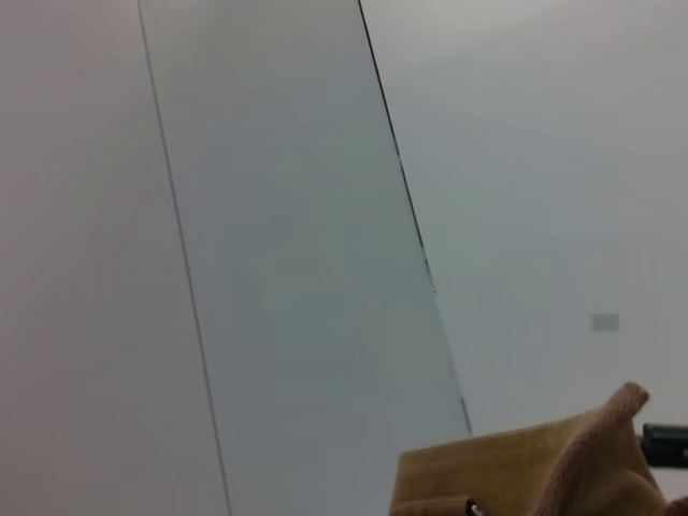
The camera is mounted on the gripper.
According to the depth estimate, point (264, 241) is sixty-two centimetres from the camera.
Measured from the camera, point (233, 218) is sixty centimetres away.
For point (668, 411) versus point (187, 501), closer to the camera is point (187, 501).
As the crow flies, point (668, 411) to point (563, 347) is thirteen centimetres.
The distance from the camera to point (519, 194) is eighty centimetres.
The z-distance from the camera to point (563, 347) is seventy-eight centimetres.
